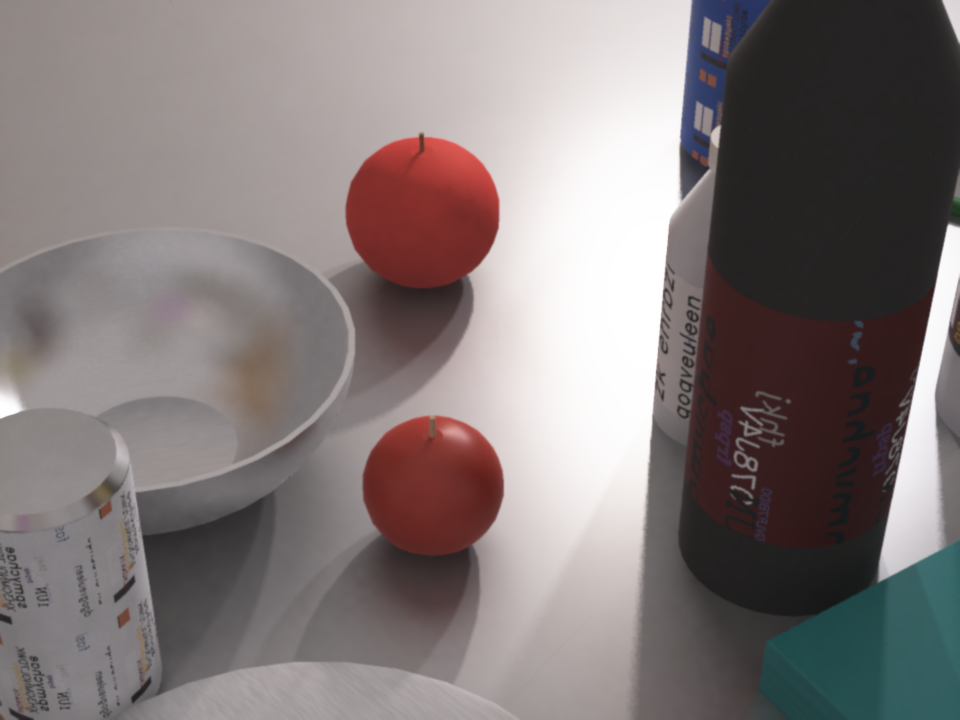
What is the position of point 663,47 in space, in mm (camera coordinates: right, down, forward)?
(118, -201, 1137)

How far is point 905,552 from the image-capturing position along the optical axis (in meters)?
0.775

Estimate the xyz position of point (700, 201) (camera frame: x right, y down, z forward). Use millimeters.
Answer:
(96, -69, 767)

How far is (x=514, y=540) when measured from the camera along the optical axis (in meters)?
0.779

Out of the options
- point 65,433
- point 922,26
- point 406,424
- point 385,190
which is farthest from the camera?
point 385,190

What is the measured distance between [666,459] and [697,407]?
0.346 feet

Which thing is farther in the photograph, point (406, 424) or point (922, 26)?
point (406, 424)

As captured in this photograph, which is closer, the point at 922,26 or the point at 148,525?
the point at 922,26

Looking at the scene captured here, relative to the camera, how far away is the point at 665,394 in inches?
32.48

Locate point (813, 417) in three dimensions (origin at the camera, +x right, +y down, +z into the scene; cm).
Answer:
(12.8, 2.2, 67.7)

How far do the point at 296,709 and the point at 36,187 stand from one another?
0.431 meters

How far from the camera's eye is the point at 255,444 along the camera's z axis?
820 mm

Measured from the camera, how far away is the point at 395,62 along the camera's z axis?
3.671ft

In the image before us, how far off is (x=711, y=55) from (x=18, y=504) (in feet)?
1.666

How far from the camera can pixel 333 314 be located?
0.818 m

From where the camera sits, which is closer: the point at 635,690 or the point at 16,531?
the point at 16,531

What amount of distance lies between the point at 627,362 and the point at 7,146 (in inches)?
15.90

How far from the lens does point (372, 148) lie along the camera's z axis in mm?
1037

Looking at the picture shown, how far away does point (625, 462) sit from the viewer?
0.820 meters

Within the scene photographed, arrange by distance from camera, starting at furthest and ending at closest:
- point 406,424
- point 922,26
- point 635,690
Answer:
point 406,424
point 635,690
point 922,26

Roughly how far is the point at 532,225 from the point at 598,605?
0.289 meters

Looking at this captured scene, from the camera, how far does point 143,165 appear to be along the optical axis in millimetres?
1021

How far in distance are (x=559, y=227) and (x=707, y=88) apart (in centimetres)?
11.5
